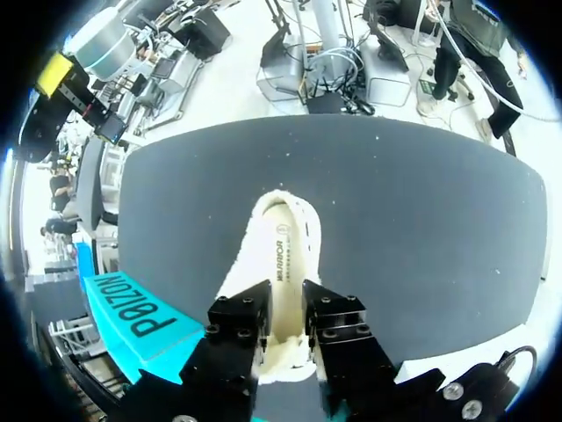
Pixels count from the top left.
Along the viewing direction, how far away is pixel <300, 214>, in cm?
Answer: 19.0
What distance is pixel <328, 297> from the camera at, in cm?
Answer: 8.7
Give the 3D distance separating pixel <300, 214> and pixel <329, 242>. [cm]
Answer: 6.4
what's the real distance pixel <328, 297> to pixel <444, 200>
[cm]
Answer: 22.0
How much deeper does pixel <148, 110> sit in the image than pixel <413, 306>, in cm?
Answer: 126.2
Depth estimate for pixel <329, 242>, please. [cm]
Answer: 22.7
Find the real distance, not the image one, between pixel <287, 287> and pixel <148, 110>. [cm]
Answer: 243.1
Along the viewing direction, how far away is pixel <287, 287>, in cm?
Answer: 20.7
